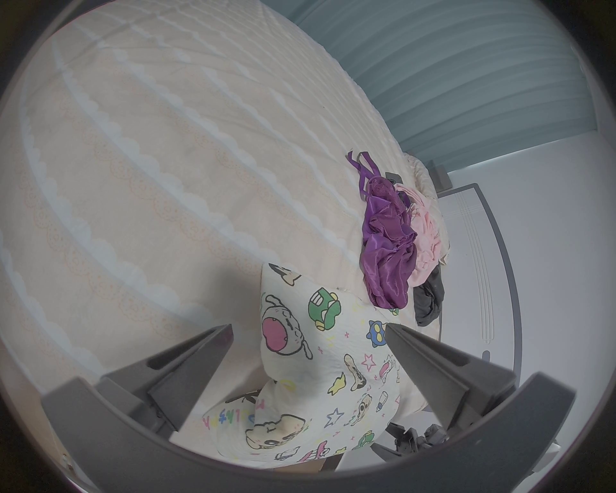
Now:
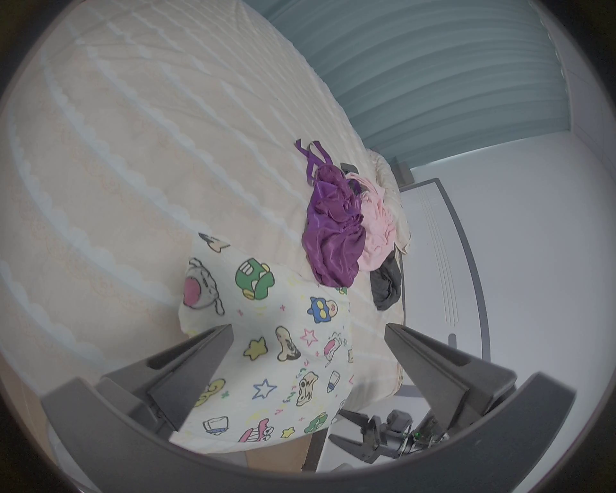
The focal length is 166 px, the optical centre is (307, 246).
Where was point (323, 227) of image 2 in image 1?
[381, 247]
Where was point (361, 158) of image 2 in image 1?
[401, 165]
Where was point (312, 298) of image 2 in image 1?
[370, 322]
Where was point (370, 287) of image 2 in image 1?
[413, 302]
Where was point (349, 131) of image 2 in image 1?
[387, 136]
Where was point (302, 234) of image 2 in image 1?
[360, 255]
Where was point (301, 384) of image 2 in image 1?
[360, 408]
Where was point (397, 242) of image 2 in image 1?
[439, 254]
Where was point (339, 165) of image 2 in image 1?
[384, 175]
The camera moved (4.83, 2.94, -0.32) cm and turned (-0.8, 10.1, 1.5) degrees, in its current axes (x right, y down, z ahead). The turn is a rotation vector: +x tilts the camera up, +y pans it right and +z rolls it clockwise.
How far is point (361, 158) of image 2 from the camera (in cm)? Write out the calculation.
Same point in image 1: (401, 165)
Lens distortion: too large to triangulate
Depth ≈ 79.1 cm
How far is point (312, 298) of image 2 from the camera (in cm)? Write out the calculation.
Same point in image 1: (370, 322)
Lens distortion: too large to triangulate
Depth ≈ 24.3 cm
